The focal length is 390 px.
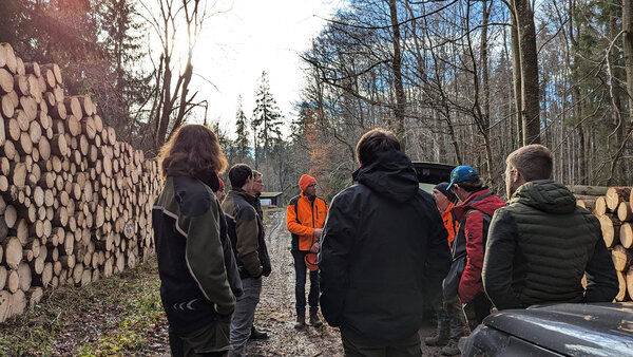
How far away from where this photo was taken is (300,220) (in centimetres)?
510

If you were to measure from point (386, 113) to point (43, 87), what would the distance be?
10.3 metres

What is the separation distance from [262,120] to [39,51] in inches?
1679

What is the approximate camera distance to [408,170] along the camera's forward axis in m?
2.28

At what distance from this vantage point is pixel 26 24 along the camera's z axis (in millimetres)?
7969

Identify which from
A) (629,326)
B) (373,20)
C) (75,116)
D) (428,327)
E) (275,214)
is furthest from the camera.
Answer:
(275,214)

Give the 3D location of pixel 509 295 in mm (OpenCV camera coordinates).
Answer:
(1105, 669, 2215)

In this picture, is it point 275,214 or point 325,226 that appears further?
point 275,214

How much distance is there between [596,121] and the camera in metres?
14.4

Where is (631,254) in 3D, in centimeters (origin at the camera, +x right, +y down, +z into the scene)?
(328, 79, 402)

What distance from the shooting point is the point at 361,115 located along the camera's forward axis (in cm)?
2119

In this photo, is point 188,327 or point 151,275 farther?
point 151,275

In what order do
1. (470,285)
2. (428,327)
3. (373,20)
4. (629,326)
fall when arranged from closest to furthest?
(629,326)
(470,285)
(428,327)
(373,20)

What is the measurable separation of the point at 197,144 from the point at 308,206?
9.33ft

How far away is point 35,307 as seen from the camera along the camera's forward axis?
4621 millimetres

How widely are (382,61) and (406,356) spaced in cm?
471

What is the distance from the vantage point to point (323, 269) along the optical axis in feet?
6.99

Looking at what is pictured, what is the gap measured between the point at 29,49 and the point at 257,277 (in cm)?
820

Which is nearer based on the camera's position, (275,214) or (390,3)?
(390,3)

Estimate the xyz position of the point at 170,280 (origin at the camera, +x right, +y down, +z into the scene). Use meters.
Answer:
(-0.87, 0.60, 2.29)

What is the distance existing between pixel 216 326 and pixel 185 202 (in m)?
0.79

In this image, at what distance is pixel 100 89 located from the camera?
40.6 feet

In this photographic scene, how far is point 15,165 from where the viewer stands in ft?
14.9
